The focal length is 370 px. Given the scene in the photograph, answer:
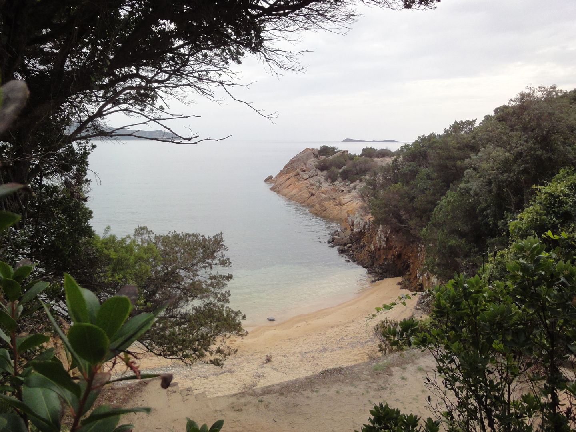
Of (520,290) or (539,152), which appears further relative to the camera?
(539,152)

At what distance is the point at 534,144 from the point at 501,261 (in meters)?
4.07

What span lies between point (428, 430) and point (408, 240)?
18.2 m

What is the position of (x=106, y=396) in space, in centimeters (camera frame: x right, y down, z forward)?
(-322, 320, 652)

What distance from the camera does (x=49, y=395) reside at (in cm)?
78

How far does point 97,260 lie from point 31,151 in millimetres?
3496

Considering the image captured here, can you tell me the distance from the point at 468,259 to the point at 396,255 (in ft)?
27.5

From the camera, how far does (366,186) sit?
85.9 feet

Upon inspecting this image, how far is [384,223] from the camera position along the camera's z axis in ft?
66.3

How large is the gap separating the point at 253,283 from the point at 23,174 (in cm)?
1635

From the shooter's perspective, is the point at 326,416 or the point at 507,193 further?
the point at 507,193

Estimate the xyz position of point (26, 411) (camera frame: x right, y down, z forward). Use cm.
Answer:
(-47, 35, 66)

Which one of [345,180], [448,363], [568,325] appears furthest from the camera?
[345,180]

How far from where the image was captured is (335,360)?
35.4 ft

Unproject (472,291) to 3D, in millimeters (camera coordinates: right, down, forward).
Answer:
(1048, 428, 2082)

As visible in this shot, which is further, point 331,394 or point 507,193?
point 507,193

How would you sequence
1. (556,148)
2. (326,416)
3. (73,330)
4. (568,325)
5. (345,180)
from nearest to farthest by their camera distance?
(73,330) → (568,325) → (326,416) → (556,148) → (345,180)

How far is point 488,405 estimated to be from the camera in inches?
80.7

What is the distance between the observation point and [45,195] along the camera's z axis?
6.35 metres

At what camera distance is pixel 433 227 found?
15.2 metres

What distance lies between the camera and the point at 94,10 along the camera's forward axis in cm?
424

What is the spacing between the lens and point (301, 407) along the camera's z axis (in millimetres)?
5805

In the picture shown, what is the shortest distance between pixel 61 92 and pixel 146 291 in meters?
5.21
